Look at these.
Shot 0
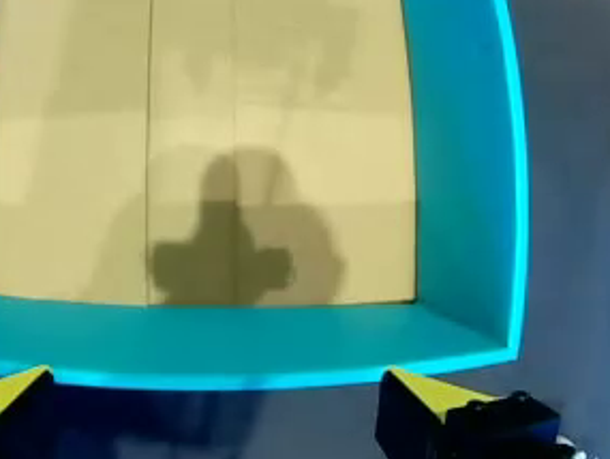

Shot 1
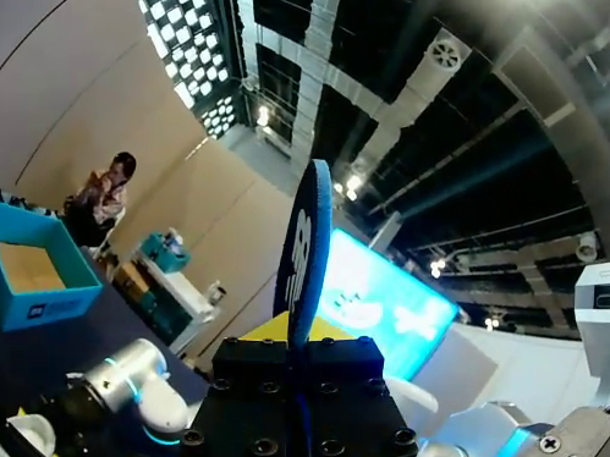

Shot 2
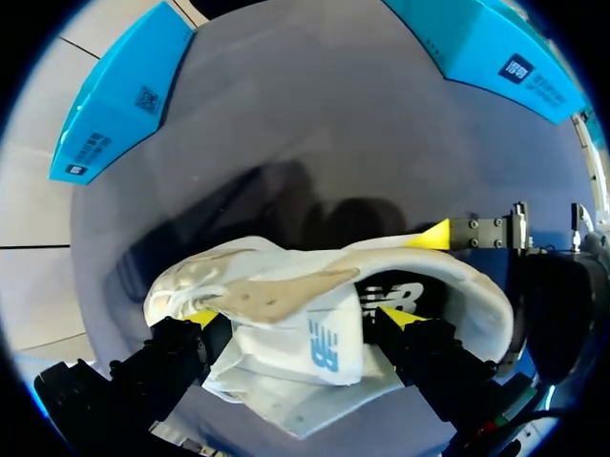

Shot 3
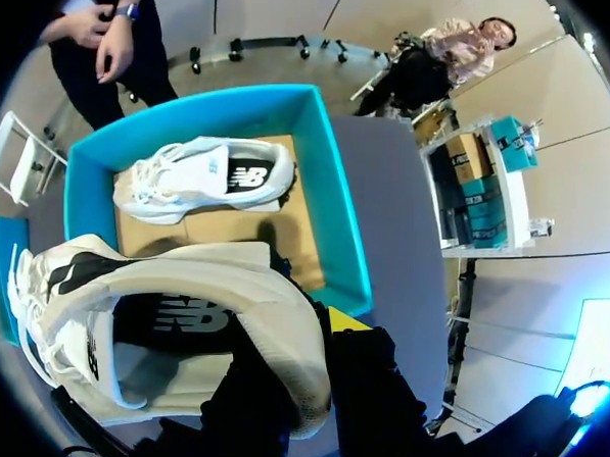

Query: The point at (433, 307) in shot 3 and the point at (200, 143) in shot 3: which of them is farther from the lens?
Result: That would be the point at (433, 307) in shot 3.
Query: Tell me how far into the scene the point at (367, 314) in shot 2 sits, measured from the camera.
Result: 0.131 metres, roughly.
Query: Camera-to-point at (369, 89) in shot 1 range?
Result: 4.904 metres or so.
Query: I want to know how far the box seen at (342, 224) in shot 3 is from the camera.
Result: Depth: 0.257 metres.
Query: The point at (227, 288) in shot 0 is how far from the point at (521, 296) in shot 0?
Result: Roughly 0.209 metres in a straight line.
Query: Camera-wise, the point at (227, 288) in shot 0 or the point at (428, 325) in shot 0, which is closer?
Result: That's the point at (428, 325) in shot 0.
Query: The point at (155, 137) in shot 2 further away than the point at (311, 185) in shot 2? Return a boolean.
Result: True
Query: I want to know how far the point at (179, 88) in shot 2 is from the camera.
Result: It's 0.220 metres away.
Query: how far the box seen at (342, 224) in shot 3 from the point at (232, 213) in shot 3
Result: roughly 0.182 metres
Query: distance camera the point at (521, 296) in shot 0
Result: Around 0.235 metres.
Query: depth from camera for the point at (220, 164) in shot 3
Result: 0.236 metres, roughly.
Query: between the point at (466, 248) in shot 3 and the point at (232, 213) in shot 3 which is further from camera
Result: It would be the point at (466, 248) in shot 3.
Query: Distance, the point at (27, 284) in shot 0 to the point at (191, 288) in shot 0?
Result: Close to 0.134 metres.
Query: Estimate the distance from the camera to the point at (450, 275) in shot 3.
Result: 1.475 metres or so.
